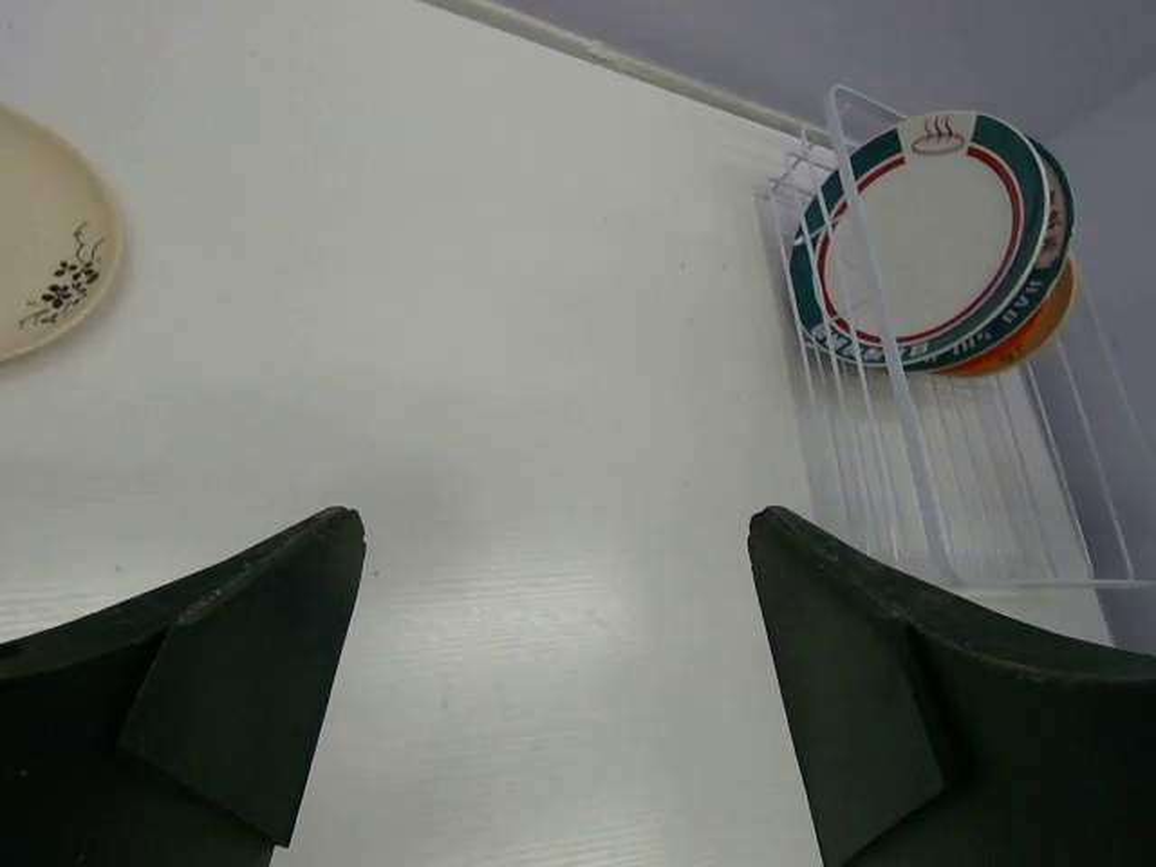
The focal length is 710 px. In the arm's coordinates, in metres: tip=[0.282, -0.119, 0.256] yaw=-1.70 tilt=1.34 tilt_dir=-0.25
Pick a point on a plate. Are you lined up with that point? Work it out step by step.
Plate: at (62, 226)
Going straight down, the gripper lands at: (338, 657)
Gap right in the picture ≈ -0.164 m
Gap up in the picture ≈ 0.199 m
Picture right, in the arm's axes = (cos(yaw), sin(yaw)) = (cos(-1.70), sin(-1.70)) = (-0.129, -0.992)
Picture up, in the arm's axes = (-sin(yaw), cos(yaw)) = (0.992, -0.129)
Move = gap right · picture right + gap up · picture up = -0.164 · (-0.129, -0.992) + 0.199 · (0.992, -0.129) = (0.219, 0.137) m
Target = tip + move = (0.282, -0.119) + (0.219, 0.137) = (0.501, 0.018) m
Distance to move = √(0.219² + 0.137²) = 0.258 m
Lined up (within 0.02 m)? 0.258 ≥ 0.02, so no
